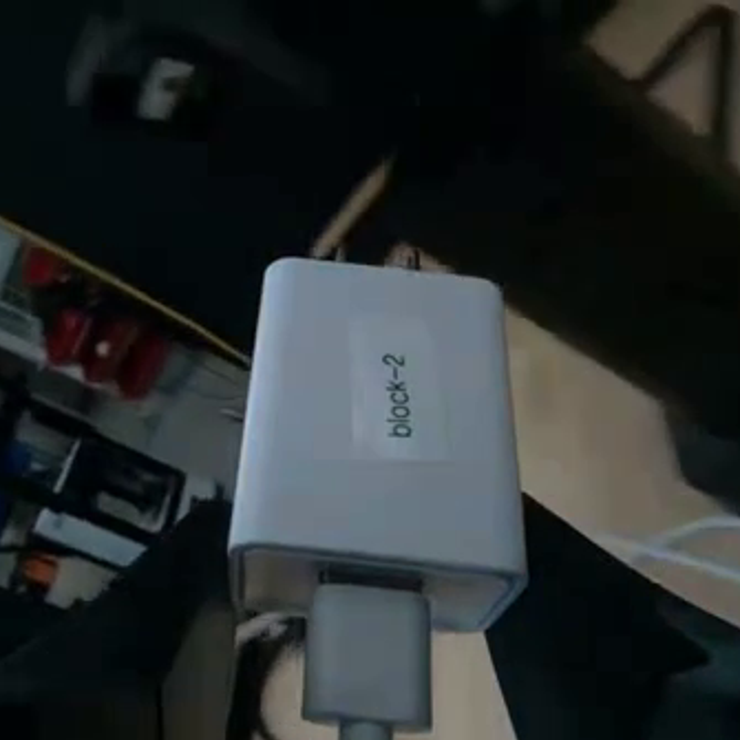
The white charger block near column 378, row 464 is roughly 34 millimeters across.
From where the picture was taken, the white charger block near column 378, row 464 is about 87 millimeters away.
